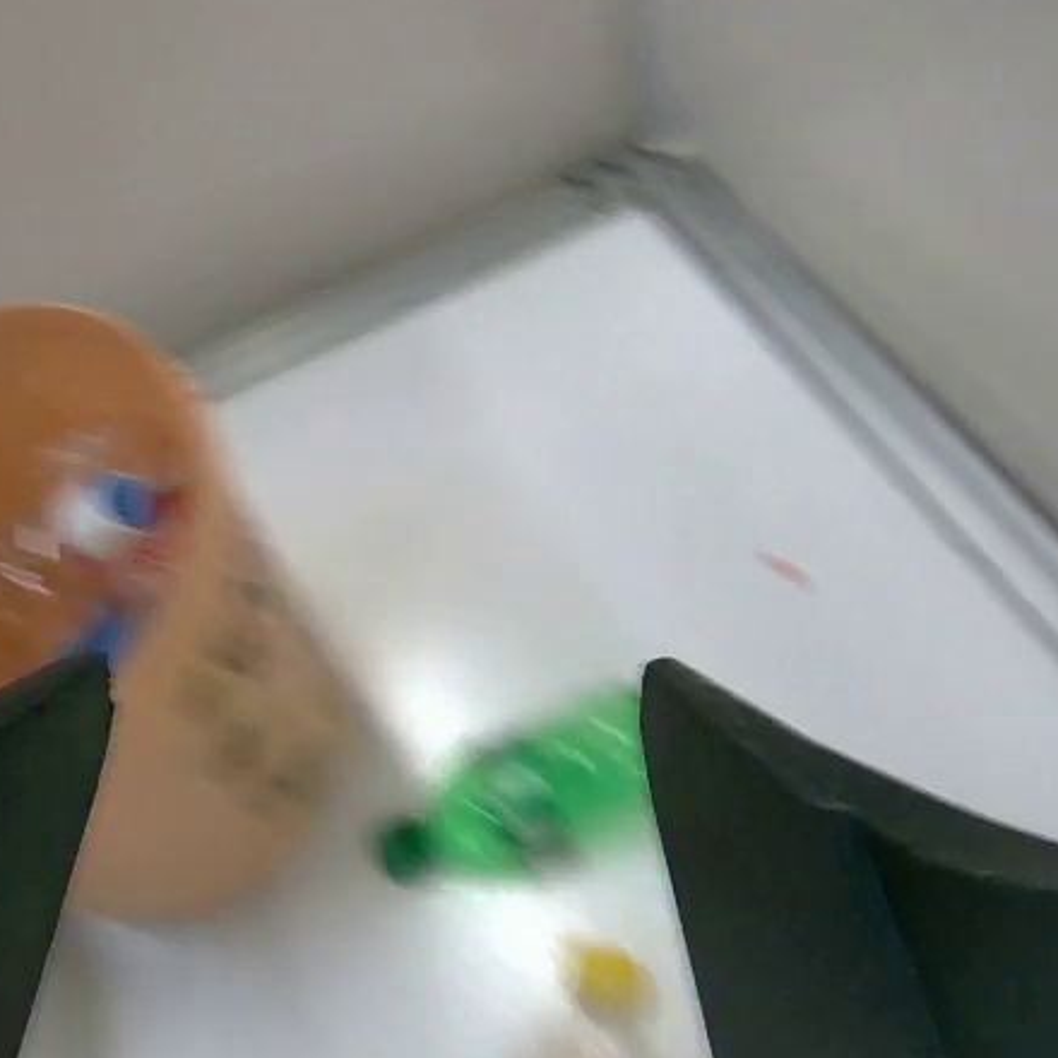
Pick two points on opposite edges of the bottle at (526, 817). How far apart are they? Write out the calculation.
True size ≈ 6.5 cm
Endpoints: (492, 745), (548, 862)
Apparent size = √((548 − 492)² + (862 − 745)²) = 130 px
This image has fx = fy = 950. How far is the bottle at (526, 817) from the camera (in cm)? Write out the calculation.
Distance = focal length × true size / apparent size = 950 × 6.5 / 130 = 47.5 cm
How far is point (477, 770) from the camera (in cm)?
49.2
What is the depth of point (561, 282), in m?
0.678
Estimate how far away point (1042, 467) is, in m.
0.531
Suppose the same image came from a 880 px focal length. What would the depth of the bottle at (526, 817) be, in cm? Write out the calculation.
Distance = focal length × true size / apparent size = 880 × 6.5 / 130 = 44.0 cm
